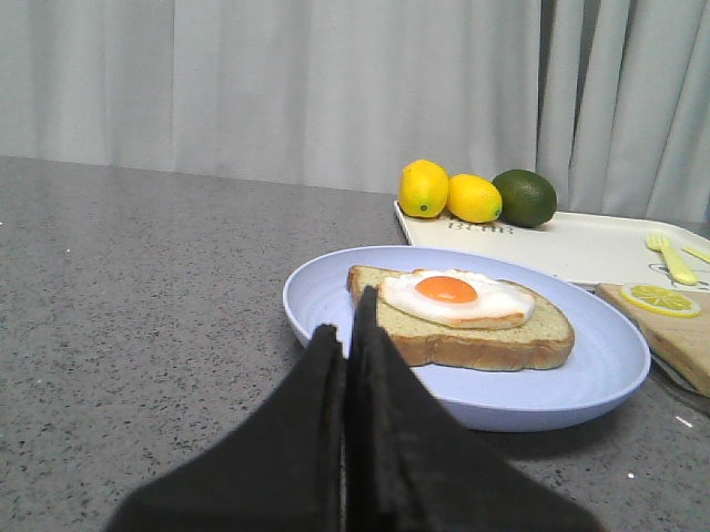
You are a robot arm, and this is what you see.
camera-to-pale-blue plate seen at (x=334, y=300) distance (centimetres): 39.0
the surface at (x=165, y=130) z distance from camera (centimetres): 74.6
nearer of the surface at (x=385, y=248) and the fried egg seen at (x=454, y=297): fried egg seen at (x=454, y=297)
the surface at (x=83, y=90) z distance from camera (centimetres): 72.5
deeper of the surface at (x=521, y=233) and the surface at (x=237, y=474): surface at (x=521, y=233)
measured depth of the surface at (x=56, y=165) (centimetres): 73.2
